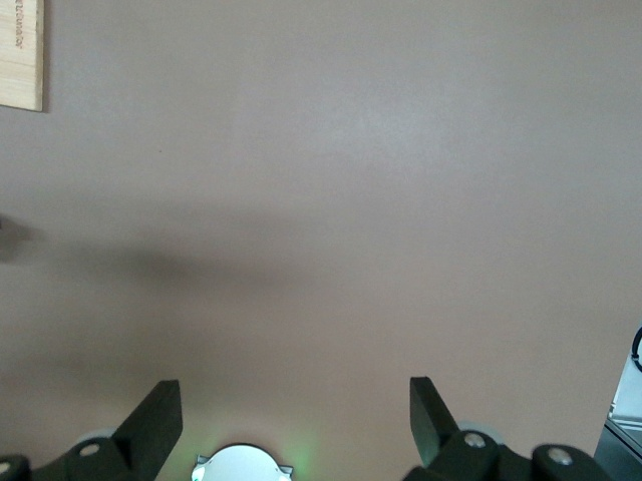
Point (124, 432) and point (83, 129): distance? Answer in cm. 63.2
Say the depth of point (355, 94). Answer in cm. 60.7
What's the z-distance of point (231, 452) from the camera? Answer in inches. 28.1
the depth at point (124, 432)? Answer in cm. 11.4
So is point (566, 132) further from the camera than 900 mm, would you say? No.
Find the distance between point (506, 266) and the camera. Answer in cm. 66.8
